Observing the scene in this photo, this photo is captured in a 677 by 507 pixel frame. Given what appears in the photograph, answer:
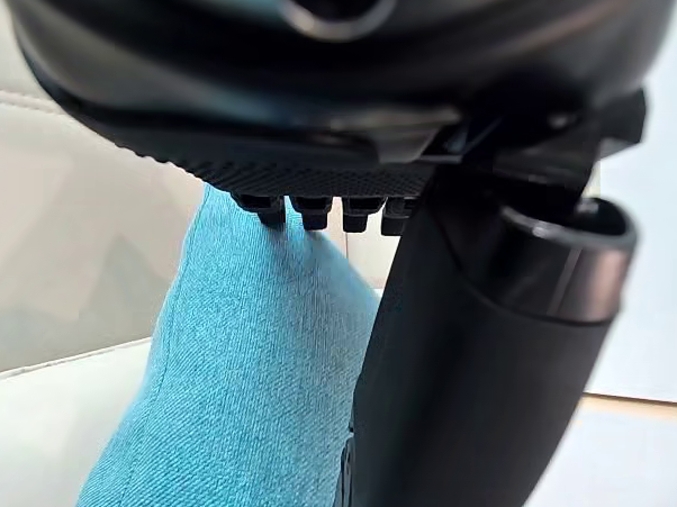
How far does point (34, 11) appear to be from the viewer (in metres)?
0.041

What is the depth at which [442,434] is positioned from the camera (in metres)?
0.052

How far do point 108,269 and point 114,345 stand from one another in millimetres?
66

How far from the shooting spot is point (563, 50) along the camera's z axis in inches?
1.62

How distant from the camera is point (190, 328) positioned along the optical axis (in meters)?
0.144

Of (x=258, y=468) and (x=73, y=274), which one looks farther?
(x=73, y=274)

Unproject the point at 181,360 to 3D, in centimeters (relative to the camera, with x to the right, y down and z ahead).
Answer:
(-6.4, 4.4, 13.6)

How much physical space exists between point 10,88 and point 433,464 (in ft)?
1.164

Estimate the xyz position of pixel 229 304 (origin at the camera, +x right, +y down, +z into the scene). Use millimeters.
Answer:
(-48, 23, 147)

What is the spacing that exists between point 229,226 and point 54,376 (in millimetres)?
204

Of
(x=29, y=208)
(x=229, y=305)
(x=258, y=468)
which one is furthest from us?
(x=29, y=208)

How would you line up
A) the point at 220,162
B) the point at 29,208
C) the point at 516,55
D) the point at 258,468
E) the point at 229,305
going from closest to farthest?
the point at 516,55 → the point at 220,162 → the point at 258,468 → the point at 229,305 → the point at 29,208

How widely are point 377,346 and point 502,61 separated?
50 mm

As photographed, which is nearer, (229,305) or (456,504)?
(456,504)

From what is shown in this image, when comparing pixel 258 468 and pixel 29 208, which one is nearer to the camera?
pixel 258 468

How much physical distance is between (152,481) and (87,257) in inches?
9.24

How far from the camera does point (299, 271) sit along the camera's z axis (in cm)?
16.2

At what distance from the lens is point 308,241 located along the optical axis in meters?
0.175

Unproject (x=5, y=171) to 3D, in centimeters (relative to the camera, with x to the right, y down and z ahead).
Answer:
(-23.7, -5.8, 24.3)

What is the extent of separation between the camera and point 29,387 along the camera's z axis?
0.764ft

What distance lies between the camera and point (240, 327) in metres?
0.141

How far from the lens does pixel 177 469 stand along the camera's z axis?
0.110m

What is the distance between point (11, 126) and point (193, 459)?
0.282 meters
